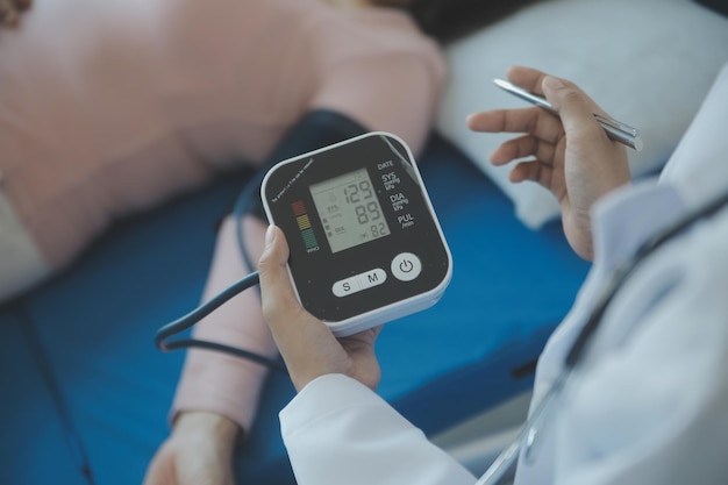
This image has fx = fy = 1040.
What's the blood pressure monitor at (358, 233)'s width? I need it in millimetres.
~111 mm.
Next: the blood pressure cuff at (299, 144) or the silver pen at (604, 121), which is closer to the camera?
The silver pen.
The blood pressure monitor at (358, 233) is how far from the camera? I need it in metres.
~0.747 m.
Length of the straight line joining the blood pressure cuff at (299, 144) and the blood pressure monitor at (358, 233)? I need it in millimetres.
~239 mm.
